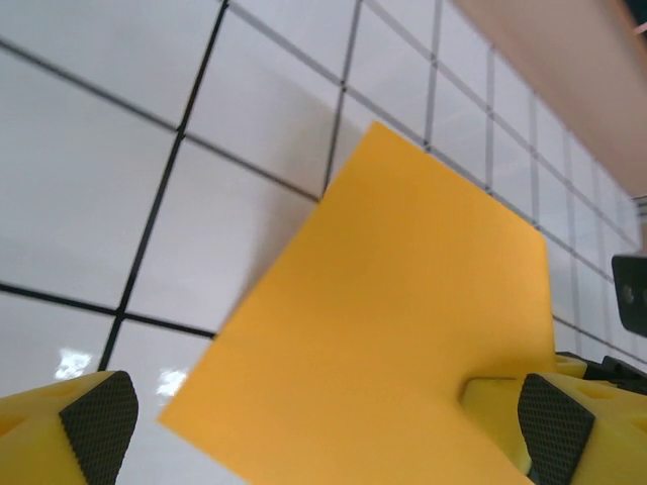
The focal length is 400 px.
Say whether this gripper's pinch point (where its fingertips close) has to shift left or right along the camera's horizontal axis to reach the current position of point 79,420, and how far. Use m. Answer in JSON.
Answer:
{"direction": "left", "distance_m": 0.047}

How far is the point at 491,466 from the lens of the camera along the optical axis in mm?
195

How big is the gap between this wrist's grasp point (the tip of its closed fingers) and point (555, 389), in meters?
0.048

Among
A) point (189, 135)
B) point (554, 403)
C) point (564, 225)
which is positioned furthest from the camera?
point (564, 225)

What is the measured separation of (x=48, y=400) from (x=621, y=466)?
0.329ft

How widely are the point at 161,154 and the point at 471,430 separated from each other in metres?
0.211

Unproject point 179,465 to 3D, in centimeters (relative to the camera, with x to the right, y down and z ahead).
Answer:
(-6.7, 10.3, 18.5)

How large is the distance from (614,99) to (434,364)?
0.590 m

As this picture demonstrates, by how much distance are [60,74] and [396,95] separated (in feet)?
0.818

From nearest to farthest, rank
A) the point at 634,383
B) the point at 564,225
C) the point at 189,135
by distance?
the point at 634,383 < the point at 189,135 < the point at 564,225

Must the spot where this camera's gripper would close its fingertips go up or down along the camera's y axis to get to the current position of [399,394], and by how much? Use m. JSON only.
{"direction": "down", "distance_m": 0.040}

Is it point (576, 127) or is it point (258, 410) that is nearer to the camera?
point (258, 410)

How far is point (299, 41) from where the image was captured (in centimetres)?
28.4

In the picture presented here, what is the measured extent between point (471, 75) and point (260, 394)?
15.73 inches

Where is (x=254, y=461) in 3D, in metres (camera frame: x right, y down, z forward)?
(-0.033, 0.106, 0.194)

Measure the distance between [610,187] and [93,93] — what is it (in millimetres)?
761

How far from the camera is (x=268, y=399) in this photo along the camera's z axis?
19.7 centimetres

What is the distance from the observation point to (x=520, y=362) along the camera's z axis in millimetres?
205

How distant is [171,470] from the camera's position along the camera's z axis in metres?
0.183

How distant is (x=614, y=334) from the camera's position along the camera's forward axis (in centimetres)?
55.8

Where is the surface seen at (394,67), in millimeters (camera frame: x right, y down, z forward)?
(64, -155, 348)

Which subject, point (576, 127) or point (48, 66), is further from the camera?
point (576, 127)

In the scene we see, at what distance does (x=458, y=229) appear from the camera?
0.208 meters

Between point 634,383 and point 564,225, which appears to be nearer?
point 634,383

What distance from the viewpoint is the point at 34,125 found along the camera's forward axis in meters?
0.174

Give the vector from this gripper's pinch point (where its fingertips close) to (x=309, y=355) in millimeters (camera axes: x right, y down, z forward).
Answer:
(-7, 21, 107)

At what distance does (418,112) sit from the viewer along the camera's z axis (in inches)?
14.07
